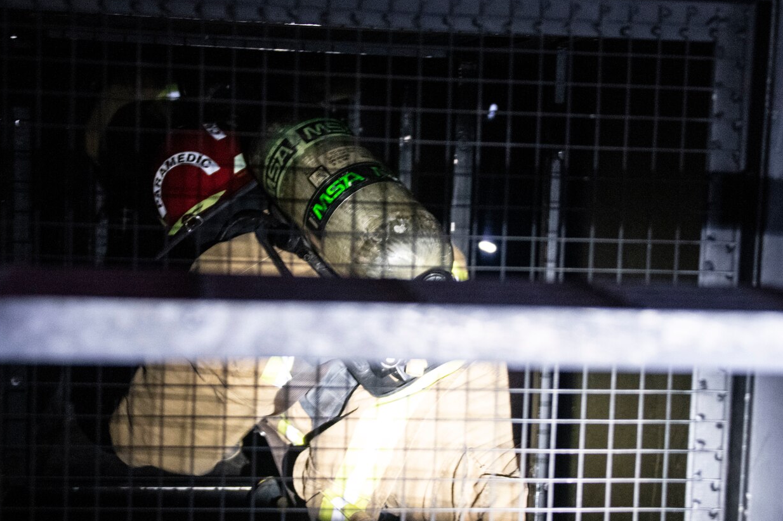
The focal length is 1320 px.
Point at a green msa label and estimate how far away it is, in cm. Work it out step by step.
Pixel: (341, 191)
Endpoints: (303, 219), (381, 165)
Apparent size = √((381 − 303)² + (219 − 165)²) = 95 px
Physical size ≈ 15.8 cm
Depth = focal length × physical size ÷ apparent size = 1320 × 15.8 ÷ 95 = 219.5 cm
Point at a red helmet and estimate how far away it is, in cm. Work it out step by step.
Pixel: (197, 175)
Endpoints: (161, 219), (228, 134)
Apparent size = √((228 − 161)² + (219 − 134)²) = 108 px
Physical size ≈ 21.7 cm
Depth = focal length × physical size ÷ apparent size = 1320 × 21.7 ÷ 108 = 265.2 cm
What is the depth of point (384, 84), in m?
2.99
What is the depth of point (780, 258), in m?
1.92
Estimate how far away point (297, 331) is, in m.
1.33
